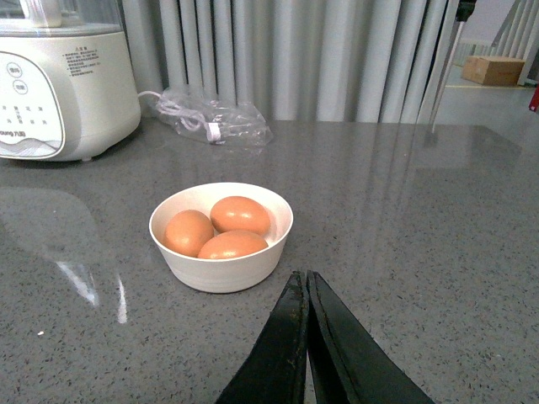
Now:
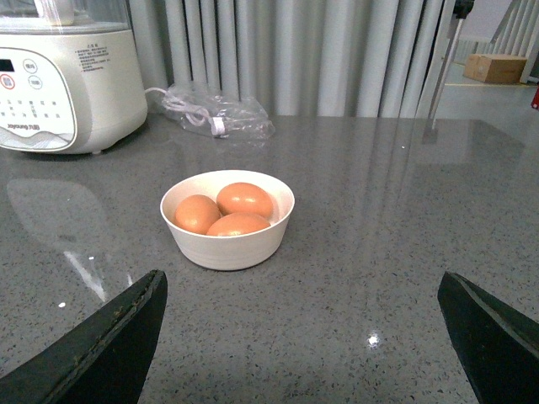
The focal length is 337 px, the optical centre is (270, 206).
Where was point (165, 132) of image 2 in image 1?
[159, 137]
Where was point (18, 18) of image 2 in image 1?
[3, 19]
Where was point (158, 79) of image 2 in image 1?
[153, 82]
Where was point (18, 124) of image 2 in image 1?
[3, 130]
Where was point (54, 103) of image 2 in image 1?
[40, 108]
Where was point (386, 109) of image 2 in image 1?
[387, 114]
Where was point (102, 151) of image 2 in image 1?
[92, 158]
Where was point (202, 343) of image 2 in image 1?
[192, 379]
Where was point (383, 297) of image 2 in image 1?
[388, 324]
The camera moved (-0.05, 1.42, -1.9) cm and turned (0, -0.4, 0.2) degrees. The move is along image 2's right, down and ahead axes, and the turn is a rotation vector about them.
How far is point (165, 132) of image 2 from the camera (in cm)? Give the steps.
In image 1: (159, 137)
Lens distortion: small
Corrected for the turn = (159, 137) rotated by (0, 0.4, -0.2) degrees = (161, 138)
Parallax in y = 138 - 132 = 6 px, too small to triangulate
Depth ≈ 60.4 cm
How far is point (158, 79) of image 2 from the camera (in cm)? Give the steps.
In image 1: (153, 82)
Lens distortion: small
Corrected for the turn = (153, 82) rotated by (0, 0.4, -0.2) degrees = (155, 83)
Parallax in y = 83 - 79 = 4 px, too small to triangulate
Depth ≈ 67.9 cm
